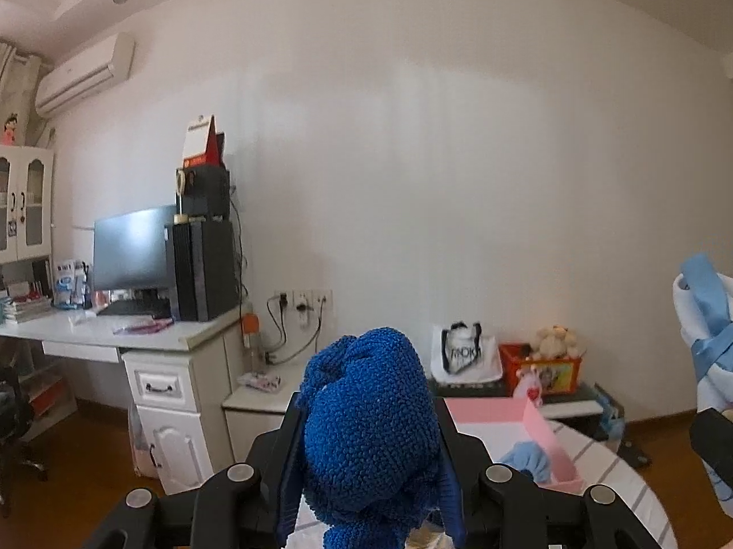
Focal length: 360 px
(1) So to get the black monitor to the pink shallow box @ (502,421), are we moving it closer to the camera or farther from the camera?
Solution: closer
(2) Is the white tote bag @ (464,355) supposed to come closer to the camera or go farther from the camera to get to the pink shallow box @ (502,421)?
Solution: closer
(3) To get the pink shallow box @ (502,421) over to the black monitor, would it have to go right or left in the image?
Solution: left
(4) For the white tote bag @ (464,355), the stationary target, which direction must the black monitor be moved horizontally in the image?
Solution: right
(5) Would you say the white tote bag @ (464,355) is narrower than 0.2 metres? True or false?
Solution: false
